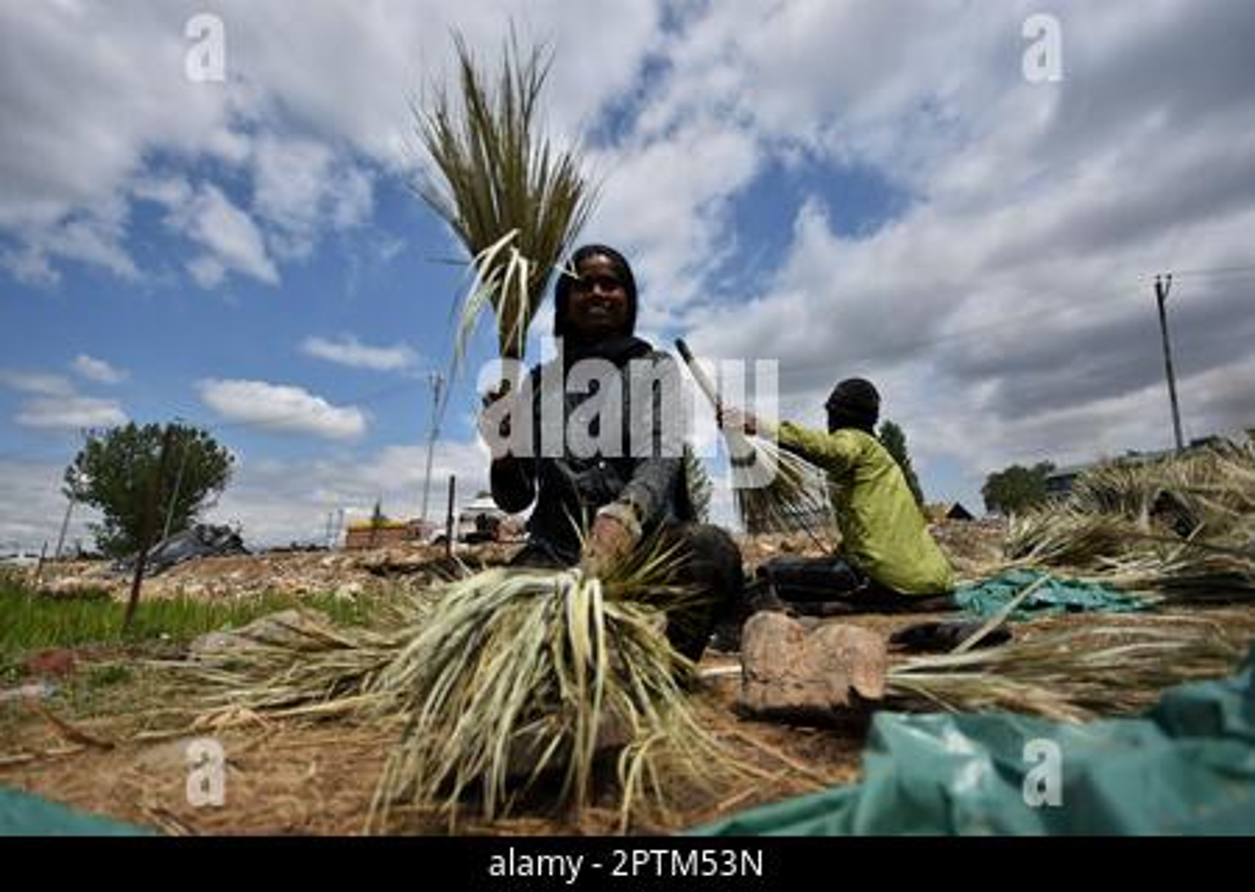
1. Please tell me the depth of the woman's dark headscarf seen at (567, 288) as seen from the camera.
2.6 m
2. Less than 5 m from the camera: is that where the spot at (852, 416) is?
Yes
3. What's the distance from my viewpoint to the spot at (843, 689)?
2.1 m
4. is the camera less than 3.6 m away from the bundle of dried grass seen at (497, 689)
Yes
